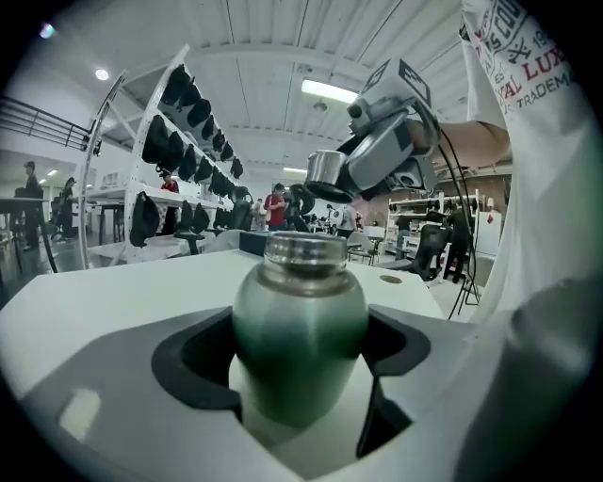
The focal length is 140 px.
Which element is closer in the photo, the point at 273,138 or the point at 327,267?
the point at 327,267

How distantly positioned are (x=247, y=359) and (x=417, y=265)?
6.993ft

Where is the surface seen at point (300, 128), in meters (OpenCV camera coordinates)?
(0.032, -2.424, 2.690)

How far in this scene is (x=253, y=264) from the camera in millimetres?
381

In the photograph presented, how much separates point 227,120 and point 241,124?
328 millimetres

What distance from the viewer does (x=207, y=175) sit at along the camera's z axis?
3.435 ft

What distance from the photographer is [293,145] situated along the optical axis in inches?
134.70

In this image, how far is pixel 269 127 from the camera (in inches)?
105.38

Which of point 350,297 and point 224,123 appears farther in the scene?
point 224,123

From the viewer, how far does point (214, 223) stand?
1.465 meters

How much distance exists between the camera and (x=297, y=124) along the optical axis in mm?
2554

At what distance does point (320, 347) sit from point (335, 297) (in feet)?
0.094

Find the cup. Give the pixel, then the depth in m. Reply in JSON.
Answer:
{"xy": [300, 325], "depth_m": 0.065}

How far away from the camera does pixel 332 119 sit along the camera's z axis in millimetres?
2260

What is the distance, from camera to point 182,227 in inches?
33.41

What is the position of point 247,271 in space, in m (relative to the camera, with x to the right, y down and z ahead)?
(-0.122, 0.082, 0.322)

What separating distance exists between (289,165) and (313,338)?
16.569 feet

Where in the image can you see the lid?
(327, 175)

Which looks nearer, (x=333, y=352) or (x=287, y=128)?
(x=333, y=352)
